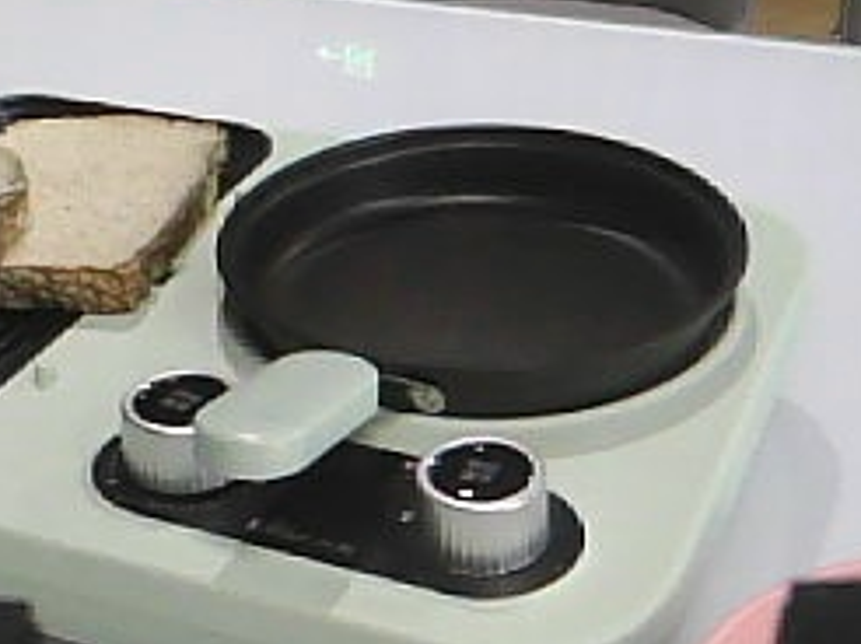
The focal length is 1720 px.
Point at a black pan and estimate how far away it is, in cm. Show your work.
Position in the image: (523, 271)
Opposite edges: (222, 271), (740, 271)
Apparent span = 740 - 222 = 518 px
True span ≈ 15.6 cm
Distance = focal length · true span / apparent span = 1720 · 15.6 / 518 = 51.8 cm
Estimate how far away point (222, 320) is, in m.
0.531
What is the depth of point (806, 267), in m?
0.553
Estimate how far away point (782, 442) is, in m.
0.570
